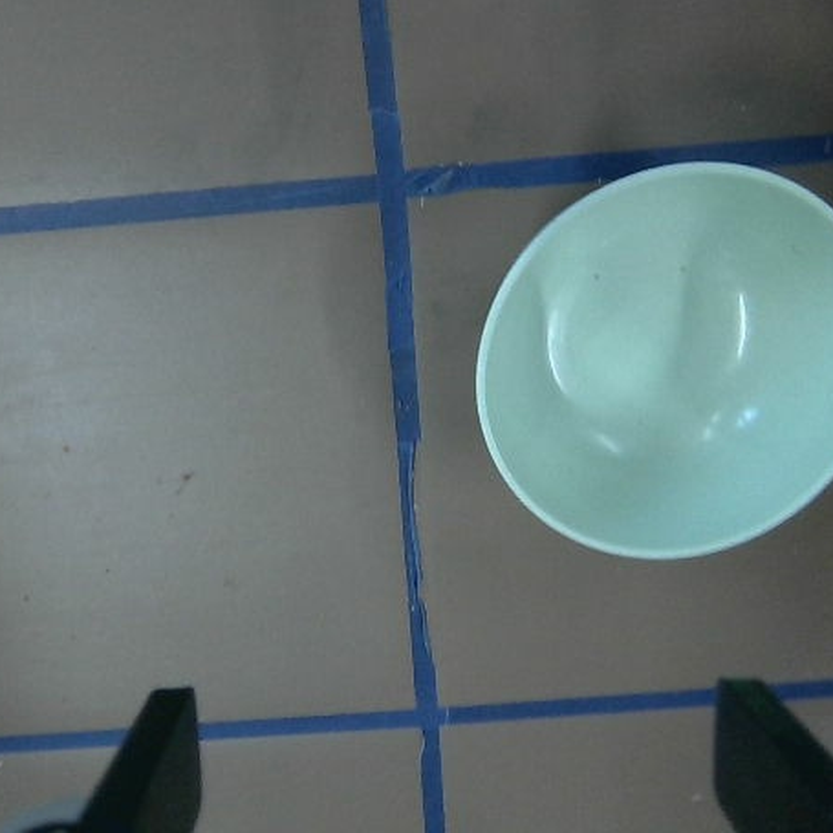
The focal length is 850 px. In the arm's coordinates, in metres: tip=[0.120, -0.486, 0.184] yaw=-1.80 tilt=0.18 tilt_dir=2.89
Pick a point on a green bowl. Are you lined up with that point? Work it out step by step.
Green bowl: pixel (683, 352)
Spot straight below the gripper: (418, 401)
Gap right in the image ~ 0.104 m
Gap up in the image ~ 0.019 m
Image right, in the arm's axes = (cos(yaw), sin(yaw)) = (cos(-1.80), sin(-1.80)) = (-0.227, -0.974)
Image up, in the arm's axes = (-sin(yaw), cos(yaw)) = (0.974, -0.227)
Move = gap right * image right + gap up * image up = 0.104 * (-0.227, -0.974) + 0.019 * (0.974, -0.227) = (-0.005, -0.106) m
New position = tip + move = (0.120, -0.486) + (-0.005, -0.106) = (0.115, -0.592) m
Length of the move = sqrt((-0.005)**2 + (-0.106)**2) = 0.106 m
Lined up (within 0.02 m)? 0.106 >= 0.02, so no
